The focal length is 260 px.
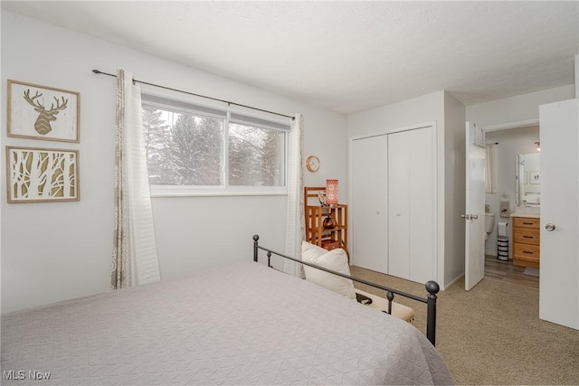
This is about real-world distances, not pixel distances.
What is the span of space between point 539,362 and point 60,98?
410 cm

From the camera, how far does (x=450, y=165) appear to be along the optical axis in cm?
348

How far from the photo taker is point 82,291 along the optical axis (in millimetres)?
2057

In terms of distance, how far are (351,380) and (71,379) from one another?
100 cm

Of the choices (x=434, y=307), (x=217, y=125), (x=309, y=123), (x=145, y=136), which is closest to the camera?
(x=434, y=307)

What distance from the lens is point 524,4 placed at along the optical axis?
68.4 inches

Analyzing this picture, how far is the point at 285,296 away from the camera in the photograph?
160 cm

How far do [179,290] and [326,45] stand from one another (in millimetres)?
2270

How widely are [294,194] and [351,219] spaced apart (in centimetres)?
145

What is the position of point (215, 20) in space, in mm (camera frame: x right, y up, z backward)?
(-547, 1282, -1910)

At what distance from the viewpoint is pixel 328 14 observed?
184 centimetres

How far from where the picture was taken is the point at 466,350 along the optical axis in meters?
2.04

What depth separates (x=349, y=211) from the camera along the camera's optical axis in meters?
4.40

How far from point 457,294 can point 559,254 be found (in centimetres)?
110

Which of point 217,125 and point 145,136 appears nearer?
point 145,136

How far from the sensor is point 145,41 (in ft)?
7.18

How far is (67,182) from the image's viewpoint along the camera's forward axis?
1974mm

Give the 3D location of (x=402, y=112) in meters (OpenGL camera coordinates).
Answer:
(1.62, 1.16, -3.71)

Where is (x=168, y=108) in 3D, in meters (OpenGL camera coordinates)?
(-1.19, 0.84, -2.54)

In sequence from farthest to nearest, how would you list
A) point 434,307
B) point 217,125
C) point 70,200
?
point 217,125 > point 70,200 > point 434,307

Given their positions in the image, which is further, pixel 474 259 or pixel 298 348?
pixel 474 259

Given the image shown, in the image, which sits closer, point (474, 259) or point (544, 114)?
point (544, 114)

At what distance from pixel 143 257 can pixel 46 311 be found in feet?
2.75
